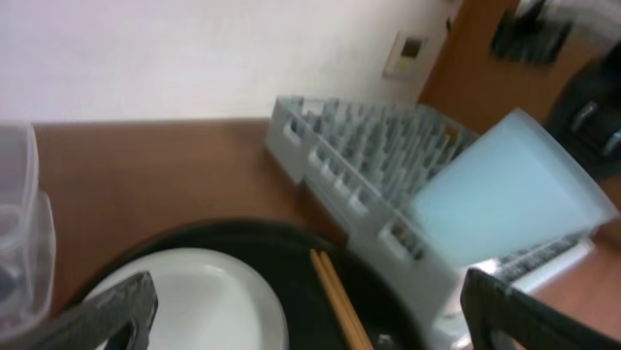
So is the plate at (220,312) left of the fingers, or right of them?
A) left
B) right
A)

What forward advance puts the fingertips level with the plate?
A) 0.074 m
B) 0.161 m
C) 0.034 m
B)

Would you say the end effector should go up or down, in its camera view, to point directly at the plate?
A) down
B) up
A)

